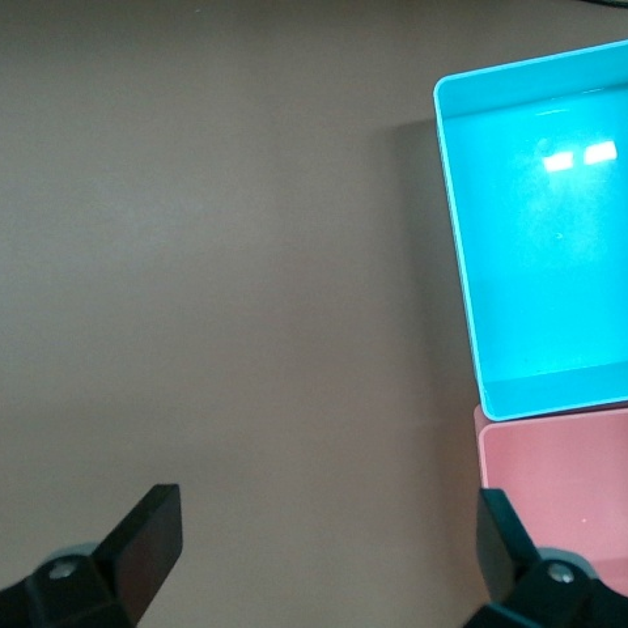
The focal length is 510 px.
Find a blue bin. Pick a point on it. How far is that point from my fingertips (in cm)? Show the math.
Where the fingertips would meet: pixel (333, 500), depth ≈ 16.4 cm
Blue bin: pixel (582, 166), depth ≈ 55.0 cm
Forward = object depth - fingertip depth = 55.0 - 16.4 = 38.6 cm
Right of the fingertips ≈ 24.6 cm
Down from the fingertips ≈ -22.3 cm
Distance = √(forward² + right² + down²) = √(38.6² + 24.6² + (-22.3)²) = 50.9 cm
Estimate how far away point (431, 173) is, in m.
0.56
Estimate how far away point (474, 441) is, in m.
0.59
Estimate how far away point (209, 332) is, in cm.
59.5
